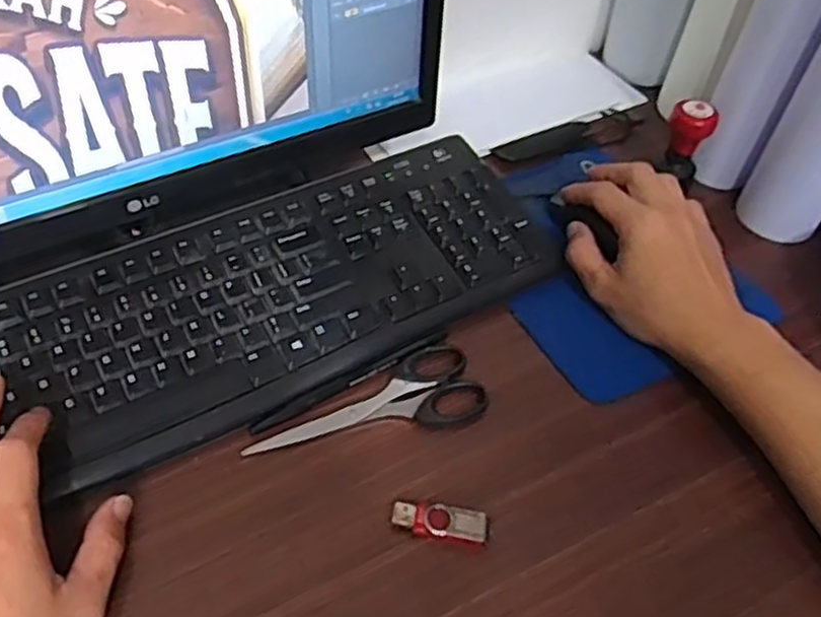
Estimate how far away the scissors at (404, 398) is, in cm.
46.9
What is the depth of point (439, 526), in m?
0.417
